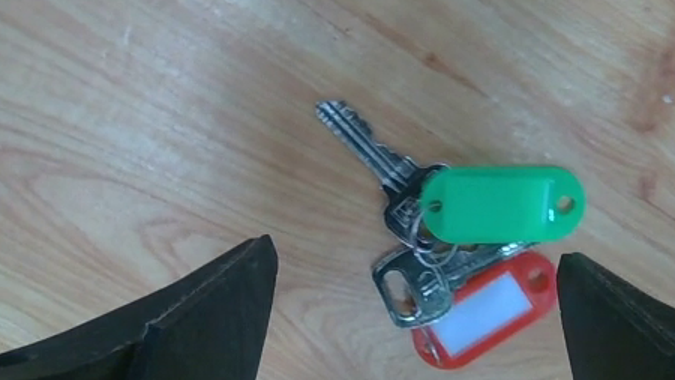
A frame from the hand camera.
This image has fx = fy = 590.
**Question:** Tell me how much farther the gripper must advance to line up with the green-tagged key. [mm]
**Answer:** 20 millimeters

**Question:** Is the gripper more to the left than the green-tagged key is?
**Answer:** yes

